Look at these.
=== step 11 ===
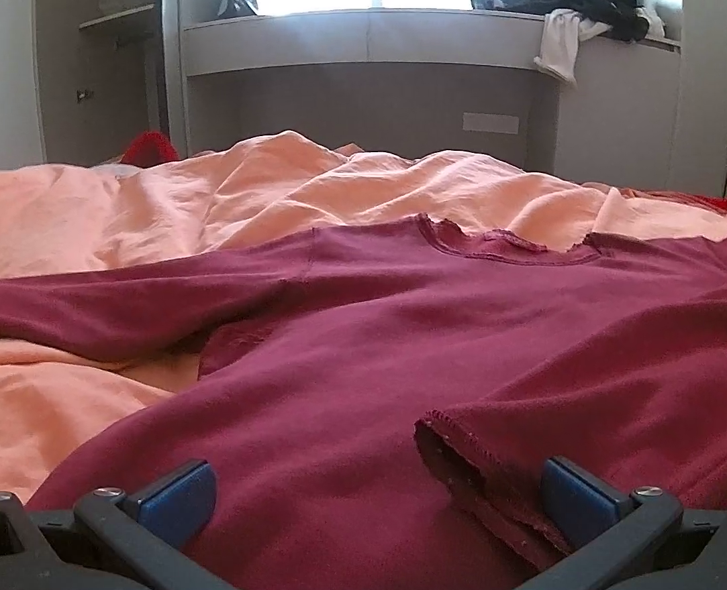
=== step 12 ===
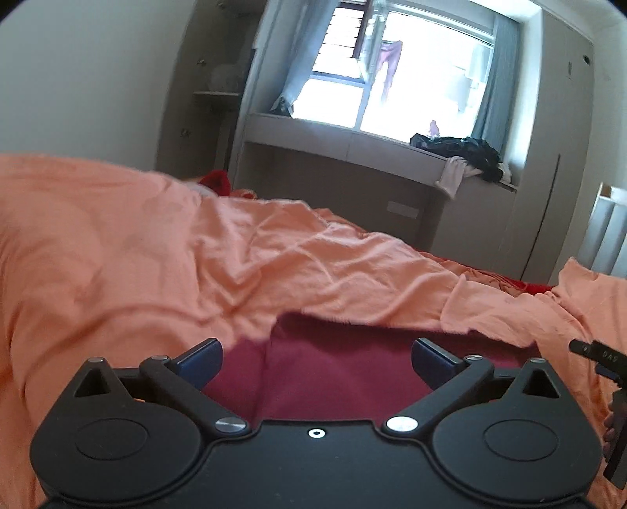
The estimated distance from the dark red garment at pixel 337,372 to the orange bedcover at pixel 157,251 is 33.0 cm.
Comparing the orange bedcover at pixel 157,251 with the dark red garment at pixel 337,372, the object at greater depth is the orange bedcover.
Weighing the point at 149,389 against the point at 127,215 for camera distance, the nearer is the point at 149,389.
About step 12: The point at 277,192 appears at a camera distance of 234.7 cm.
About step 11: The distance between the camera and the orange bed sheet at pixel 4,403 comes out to 17.9 cm.
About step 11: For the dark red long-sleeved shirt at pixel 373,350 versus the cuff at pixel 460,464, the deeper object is the dark red long-sleeved shirt.
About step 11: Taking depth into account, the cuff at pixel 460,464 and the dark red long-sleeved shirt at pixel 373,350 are 12.2 cm apart.
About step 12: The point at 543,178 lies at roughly 145.2 cm from the camera.
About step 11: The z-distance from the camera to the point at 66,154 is 174.6 cm.
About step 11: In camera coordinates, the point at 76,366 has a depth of 24.0 cm.
